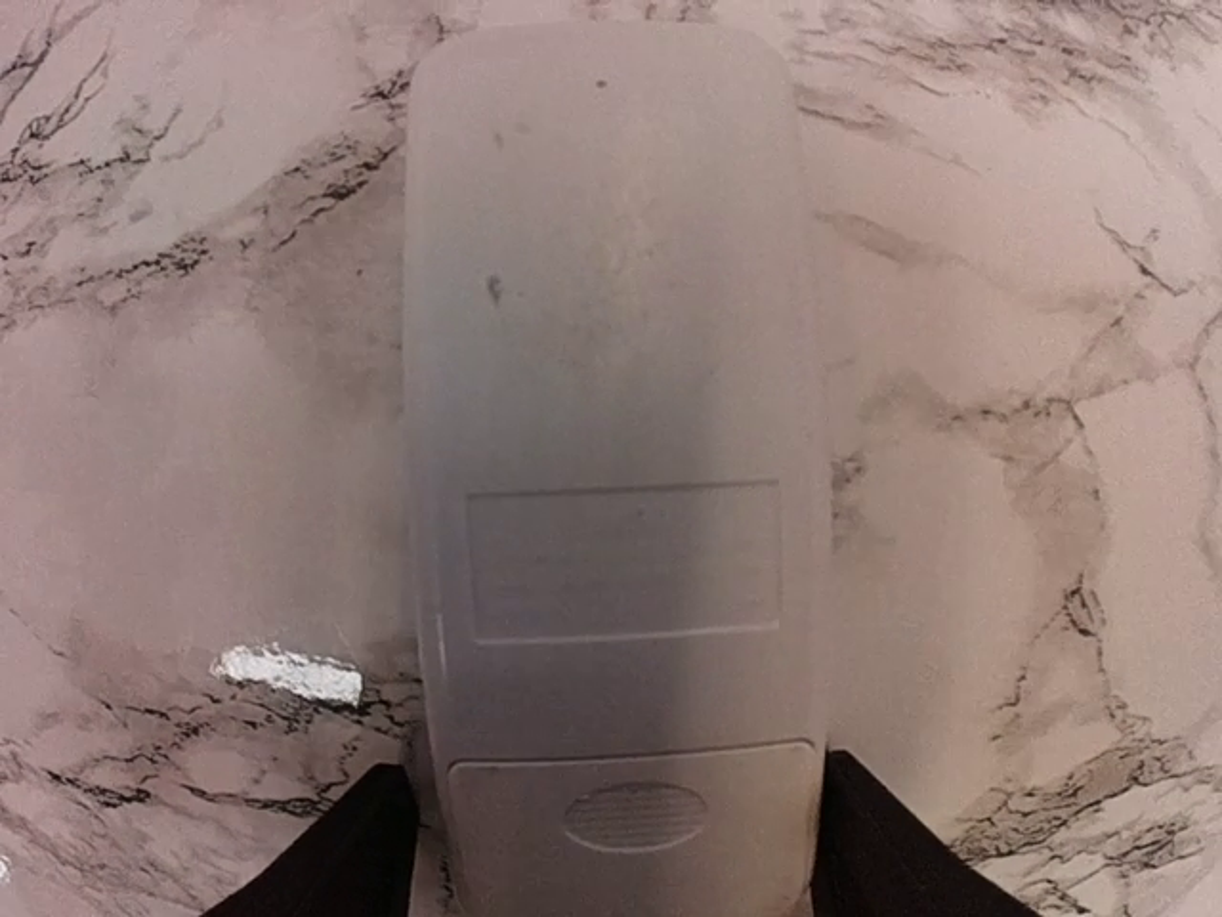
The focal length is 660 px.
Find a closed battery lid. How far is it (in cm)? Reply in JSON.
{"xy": [631, 812], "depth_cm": 7.7}
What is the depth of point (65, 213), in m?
0.093
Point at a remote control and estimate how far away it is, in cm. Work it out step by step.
Pixel: (611, 344)
Endpoints: (410, 475), (830, 465)
Apparent size = √((830 - 410)² + (475 - 465)²) = 420 px
Physical size ≈ 5.1 cm
Distance from the camera = focal length × physical size / apparent size = 660 × 5.1 / 420 = 8.0 cm
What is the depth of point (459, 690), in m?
0.077
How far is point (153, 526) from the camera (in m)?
0.094
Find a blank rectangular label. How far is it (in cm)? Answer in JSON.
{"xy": [625, 560], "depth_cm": 7.7}
